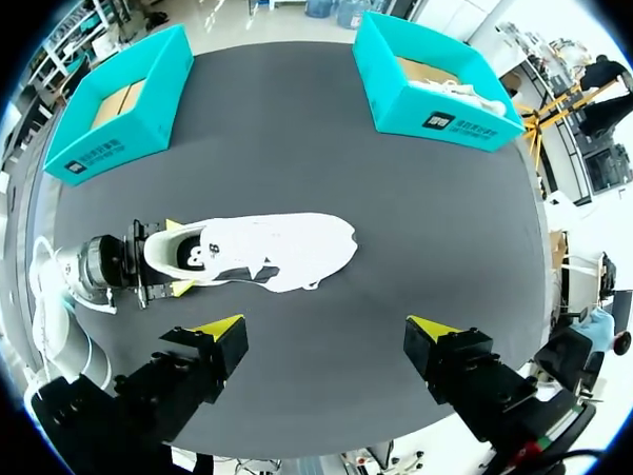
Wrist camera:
Operator: which is nearer, the whole shoe near 270,249 or the spot at 401,299
Reply in plain English.
Robot: Of the two, the whole shoe near 270,249 and the spot at 401,299, the one nearest the camera is the whole shoe near 270,249.
Operator: Looking at this photo, what's the depth of the spot at 352,338? No need to be exact. Reply in plain English.
Robot: In camera coordinates, the spot at 352,338 has a depth of 335 millimeters.
Operator: how far away is the spot at 444,160 from the camera in this shot
No need to be exact. Reply in plain English.
Robot: The depth of the spot at 444,160 is 403 millimeters.
Operator: What's the z-distance of the spot at 411,283 from the camera? No need to be exact. Reply in plain English.
Robot: The z-distance from the camera to the spot at 411,283 is 358 millimeters.
Operator: How far back from the lens is the spot at 147,312? No need to be exact. Reply in plain English.
Robot: The spot at 147,312 lies at roughly 301 millimeters from the camera.
Operator: Tell me how far into the scene the spot at 229,205 sits, measured from the camera. No need to be exact. Reply in plain English.
Robot: The distance from the camera to the spot at 229,205 is 342 millimeters.
Operator: Along the viewing direction, how far away is the spot at 438,290? No need to be exact. Reply in plain English.
Robot: The distance between the camera and the spot at 438,290 comes out to 362 millimeters.
Operator: distance the whole shoe near 270,249 and the spot at 411,283
No need to be exact. Reply in plain English.
Robot: Taking depth into account, the whole shoe near 270,249 and the spot at 411,283 are 251 millimeters apart.
